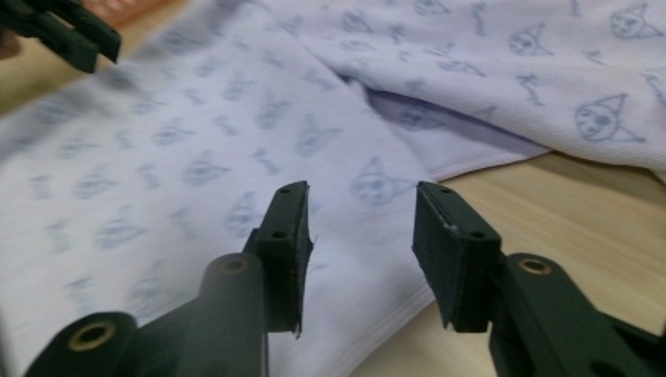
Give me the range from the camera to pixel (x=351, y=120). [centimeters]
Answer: 22.4 centimeters.
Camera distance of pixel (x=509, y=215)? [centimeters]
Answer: 16.5 centimeters.
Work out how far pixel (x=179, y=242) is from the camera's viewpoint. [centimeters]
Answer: 18.9 centimeters.
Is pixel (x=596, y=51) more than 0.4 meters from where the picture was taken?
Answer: No.
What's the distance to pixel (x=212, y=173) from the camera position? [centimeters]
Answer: 21.7 centimeters.
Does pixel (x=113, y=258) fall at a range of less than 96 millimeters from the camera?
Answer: No.
